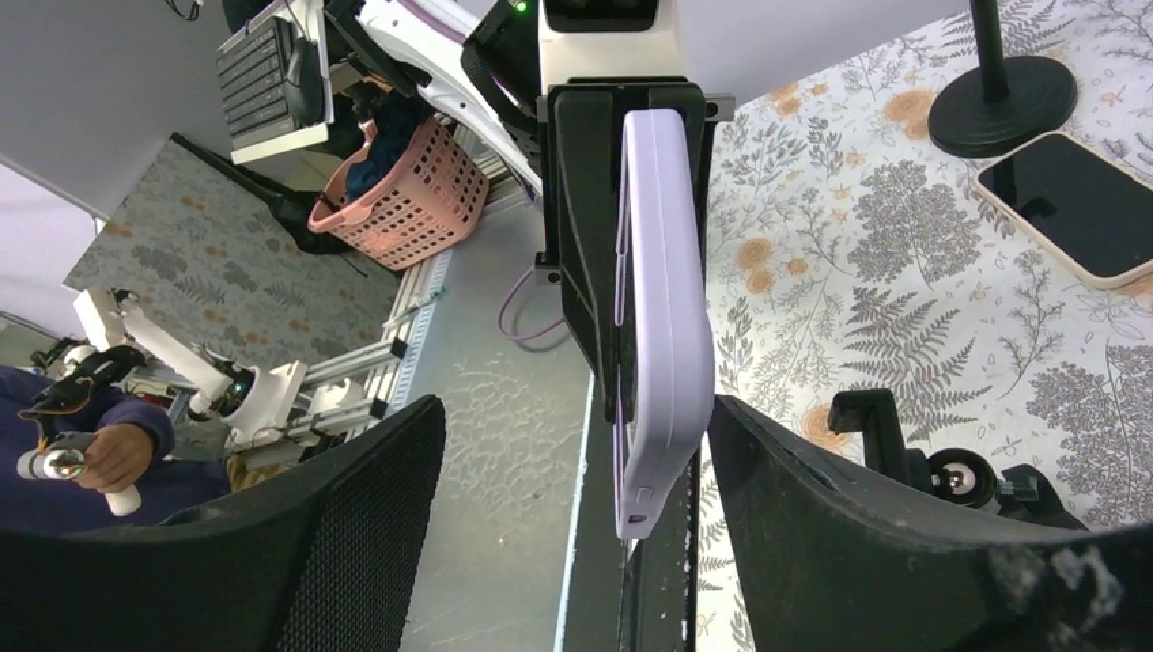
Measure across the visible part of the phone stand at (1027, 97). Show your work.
Real size ≈ 10.2 cm
Endpoints: (964, 74), (1069, 113)
Size in pixels = √((1069 − 964)² + (113 − 74)²) = 112 px
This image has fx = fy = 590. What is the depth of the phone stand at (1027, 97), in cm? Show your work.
Distance = focal length × real size ÷ size in pixels = 590 × 10.2 ÷ 112 = 53.7 cm
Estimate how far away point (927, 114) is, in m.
0.591
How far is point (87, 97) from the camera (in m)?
1.825
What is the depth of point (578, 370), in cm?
69.0
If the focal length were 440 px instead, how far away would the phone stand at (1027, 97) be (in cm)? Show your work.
Distance = focal length × real size ÷ size in pixels = 440 × 10.2 ÷ 112 = 40.1 cm
